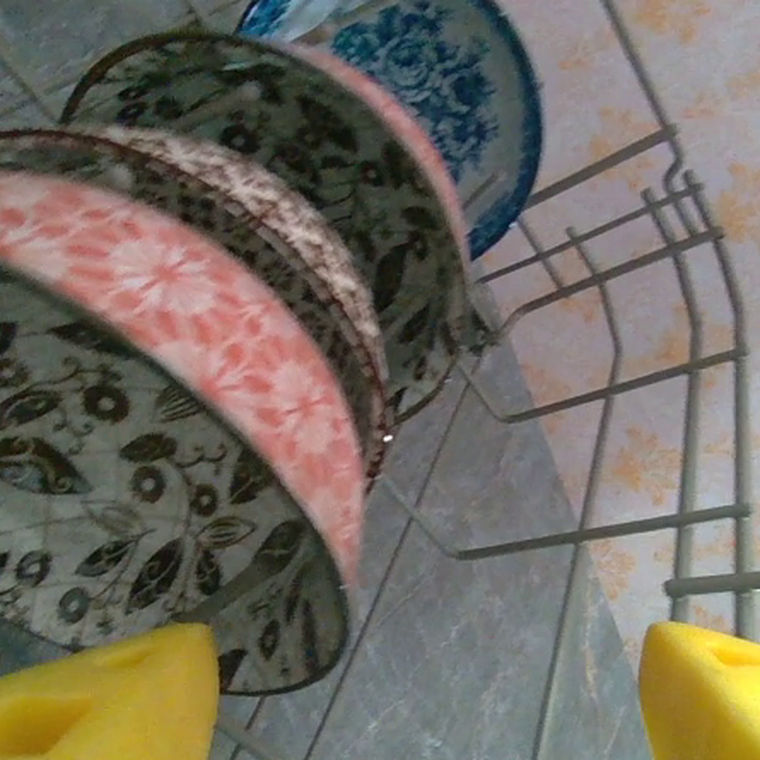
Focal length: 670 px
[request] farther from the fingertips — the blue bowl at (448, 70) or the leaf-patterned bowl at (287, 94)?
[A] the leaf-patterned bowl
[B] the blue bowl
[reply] [B] the blue bowl
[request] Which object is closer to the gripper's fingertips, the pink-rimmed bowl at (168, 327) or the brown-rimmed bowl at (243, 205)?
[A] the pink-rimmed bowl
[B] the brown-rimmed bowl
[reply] [A] the pink-rimmed bowl
